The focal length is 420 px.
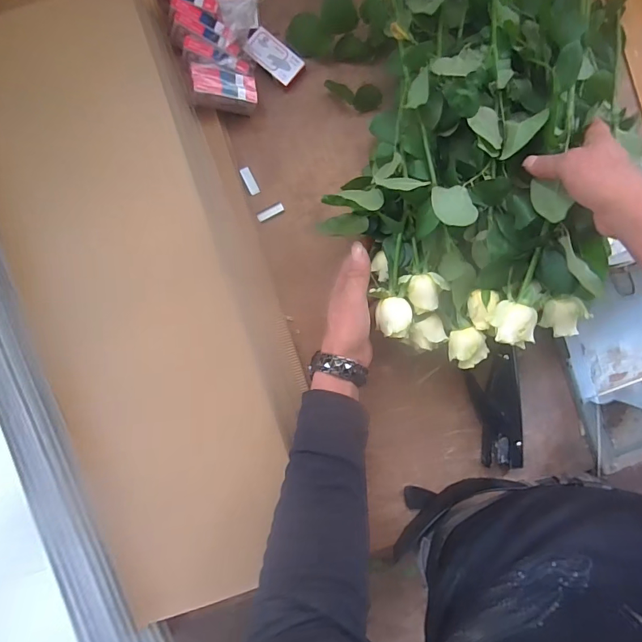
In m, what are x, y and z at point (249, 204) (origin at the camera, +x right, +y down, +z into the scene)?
(-0.086, -0.147, 0.532)

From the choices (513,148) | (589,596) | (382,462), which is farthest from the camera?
(382,462)

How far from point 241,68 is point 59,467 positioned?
49.2cm

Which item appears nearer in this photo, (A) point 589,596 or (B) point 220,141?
(A) point 589,596

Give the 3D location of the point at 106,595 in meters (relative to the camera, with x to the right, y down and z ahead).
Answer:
(-0.226, 0.294, 0.511)

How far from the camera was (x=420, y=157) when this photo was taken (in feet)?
1.484

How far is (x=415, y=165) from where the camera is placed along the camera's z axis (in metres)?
0.455

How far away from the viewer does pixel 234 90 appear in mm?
489

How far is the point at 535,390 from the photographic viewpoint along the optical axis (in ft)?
1.714

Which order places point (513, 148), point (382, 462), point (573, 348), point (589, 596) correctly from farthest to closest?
1. point (382, 462)
2. point (573, 348)
3. point (513, 148)
4. point (589, 596)

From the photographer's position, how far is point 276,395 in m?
0.495

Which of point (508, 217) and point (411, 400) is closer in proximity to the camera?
point (508, 217)

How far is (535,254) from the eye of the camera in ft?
1.396

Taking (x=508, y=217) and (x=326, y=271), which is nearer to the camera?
(x=508, y=217)

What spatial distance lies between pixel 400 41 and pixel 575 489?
0.503m

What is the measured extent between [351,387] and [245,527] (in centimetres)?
19.8

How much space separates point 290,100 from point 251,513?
49.2 centimetres

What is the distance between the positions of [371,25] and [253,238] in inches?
11.40

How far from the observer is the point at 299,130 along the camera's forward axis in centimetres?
53.1

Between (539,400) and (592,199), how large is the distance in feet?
0.953

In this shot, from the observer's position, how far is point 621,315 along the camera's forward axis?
48.9 cm

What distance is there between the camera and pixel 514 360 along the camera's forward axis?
0.502 meters

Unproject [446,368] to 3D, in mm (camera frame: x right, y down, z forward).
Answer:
(167, 60, 534)
